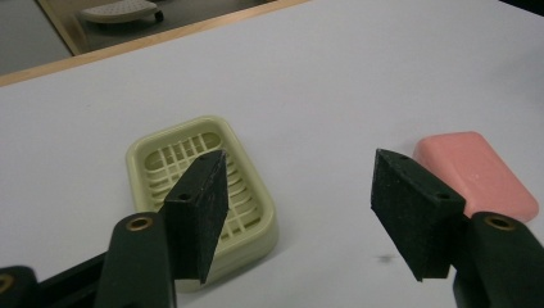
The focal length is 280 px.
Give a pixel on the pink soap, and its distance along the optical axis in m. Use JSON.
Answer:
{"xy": [479, 173], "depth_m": 0.198}

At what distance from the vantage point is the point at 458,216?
0.069m

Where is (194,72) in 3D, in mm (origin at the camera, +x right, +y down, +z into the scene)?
(-94, -99, 337)

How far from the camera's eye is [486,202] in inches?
7.28

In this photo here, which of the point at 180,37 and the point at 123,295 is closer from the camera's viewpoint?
the point at 123,295

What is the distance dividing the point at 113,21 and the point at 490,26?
1863mm

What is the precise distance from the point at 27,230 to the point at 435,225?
0.274m

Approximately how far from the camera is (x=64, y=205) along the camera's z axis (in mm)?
226

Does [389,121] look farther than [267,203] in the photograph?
Yes

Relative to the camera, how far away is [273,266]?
7.50 inches

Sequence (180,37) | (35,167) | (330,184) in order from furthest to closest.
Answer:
1. (180,37)
2. (35,167)
3. (330,184)

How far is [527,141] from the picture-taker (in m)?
0.252

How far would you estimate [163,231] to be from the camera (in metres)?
0.064

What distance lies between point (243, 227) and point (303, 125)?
4.94 inches

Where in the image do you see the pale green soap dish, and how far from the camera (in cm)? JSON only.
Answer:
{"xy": [243, 198], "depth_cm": 20.6}

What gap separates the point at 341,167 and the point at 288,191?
53mm

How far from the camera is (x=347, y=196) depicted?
223mm

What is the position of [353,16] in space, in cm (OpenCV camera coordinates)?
(12.1, -20.7, 41.4)

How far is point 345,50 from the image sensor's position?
355 millimetres
